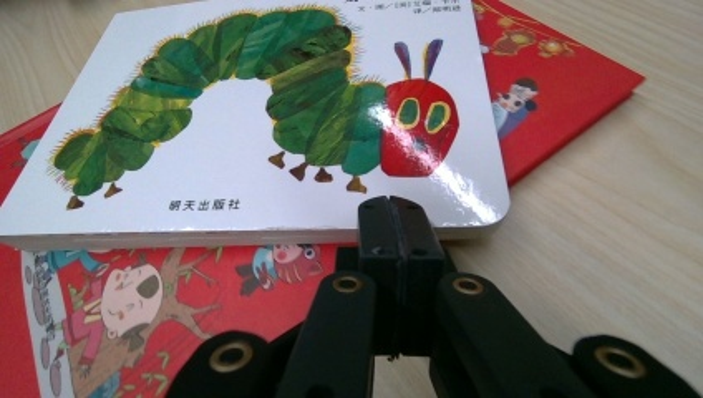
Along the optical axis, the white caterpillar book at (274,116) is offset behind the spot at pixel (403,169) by 25 mm.
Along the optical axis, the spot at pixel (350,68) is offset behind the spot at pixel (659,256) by 29 mm.
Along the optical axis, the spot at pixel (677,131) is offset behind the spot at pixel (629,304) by 25 mm.
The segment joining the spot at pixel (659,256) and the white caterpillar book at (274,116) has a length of 134 mm.
